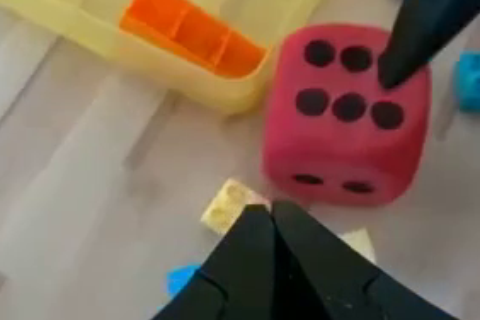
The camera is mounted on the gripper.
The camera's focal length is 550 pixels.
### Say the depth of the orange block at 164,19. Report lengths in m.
0.345 meters

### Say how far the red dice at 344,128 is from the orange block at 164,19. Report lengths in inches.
5.4 inches

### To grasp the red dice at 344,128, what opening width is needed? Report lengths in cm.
7.8 centimeters

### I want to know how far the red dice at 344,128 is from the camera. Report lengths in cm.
27.4 centimeters

